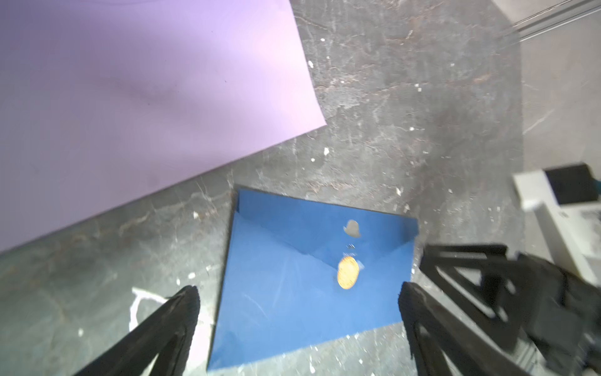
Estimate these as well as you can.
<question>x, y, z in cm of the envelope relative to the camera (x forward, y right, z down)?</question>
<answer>16.1, -1.0, 9.3</answer>
